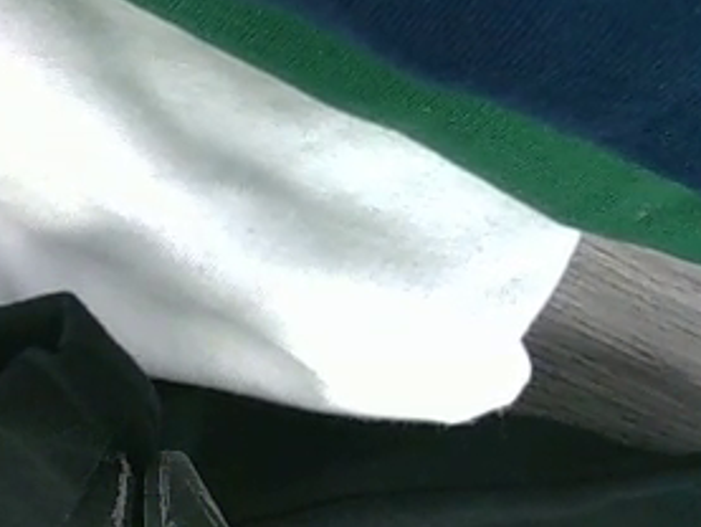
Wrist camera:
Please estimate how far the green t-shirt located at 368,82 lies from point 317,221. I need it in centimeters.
3 cm
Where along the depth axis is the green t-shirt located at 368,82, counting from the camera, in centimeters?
13 cm
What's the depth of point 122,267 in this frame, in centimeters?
16 cm
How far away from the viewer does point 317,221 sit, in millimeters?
154 mm
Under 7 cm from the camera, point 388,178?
nope
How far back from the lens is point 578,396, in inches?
9 in
